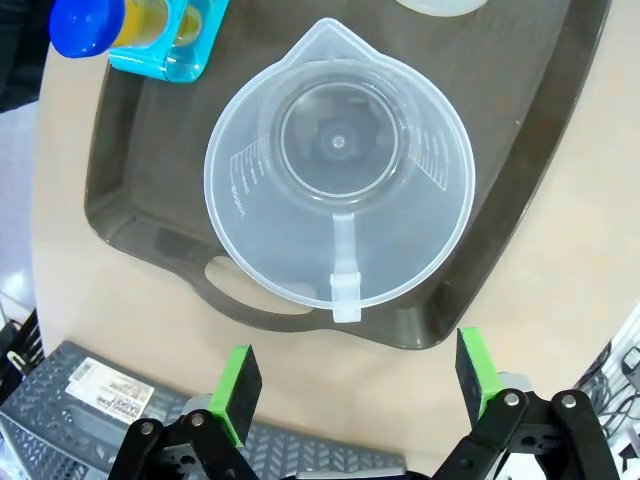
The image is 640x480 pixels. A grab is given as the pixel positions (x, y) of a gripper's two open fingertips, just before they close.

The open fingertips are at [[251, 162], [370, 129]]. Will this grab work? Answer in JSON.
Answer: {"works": false, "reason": "too_narrow"}

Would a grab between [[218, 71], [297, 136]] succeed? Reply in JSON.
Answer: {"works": true}

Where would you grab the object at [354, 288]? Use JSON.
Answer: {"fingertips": [[200, 89], [294, 150]]}

